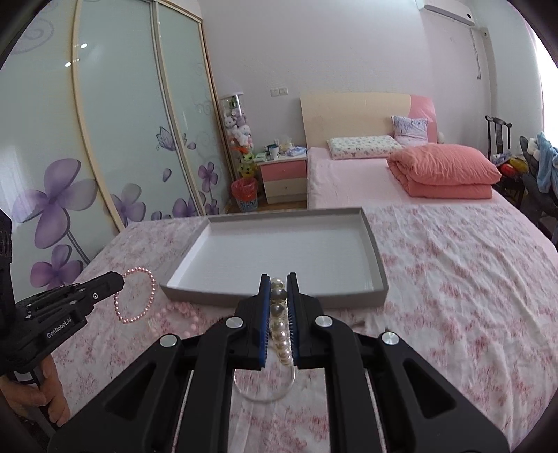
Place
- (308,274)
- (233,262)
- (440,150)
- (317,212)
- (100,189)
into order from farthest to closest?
(440,150) → (100,189) → (317,212) → (233,262) → (308,274)

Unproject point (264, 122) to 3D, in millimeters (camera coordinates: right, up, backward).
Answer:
(-142, 1090, -2084)

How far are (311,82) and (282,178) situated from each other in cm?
104.9

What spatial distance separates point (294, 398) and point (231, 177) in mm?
2414

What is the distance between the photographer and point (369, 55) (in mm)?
1512

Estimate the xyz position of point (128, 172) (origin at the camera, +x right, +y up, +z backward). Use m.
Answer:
(-0.850, 0.307, -0.979)

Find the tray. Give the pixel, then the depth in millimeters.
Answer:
(195, 294), 276 millimeters

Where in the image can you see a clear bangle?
(265, 397)

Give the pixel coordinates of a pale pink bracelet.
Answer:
[181, 308]

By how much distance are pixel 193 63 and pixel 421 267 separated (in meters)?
2.257

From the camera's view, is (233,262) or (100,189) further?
(100,189)

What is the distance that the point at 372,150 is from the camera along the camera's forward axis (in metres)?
1.599

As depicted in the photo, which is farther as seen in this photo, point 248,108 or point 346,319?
point 248,108

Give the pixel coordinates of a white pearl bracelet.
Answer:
(279, 310)

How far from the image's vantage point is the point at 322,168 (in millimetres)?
1584

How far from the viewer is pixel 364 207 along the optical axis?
17.76 inches

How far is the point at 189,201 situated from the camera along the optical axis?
161.2cm

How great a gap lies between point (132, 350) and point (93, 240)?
80.5 cm

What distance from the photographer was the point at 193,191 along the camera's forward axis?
5.358 ft

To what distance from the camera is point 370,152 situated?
1606 millimetres

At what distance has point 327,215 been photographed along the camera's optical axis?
0.409m
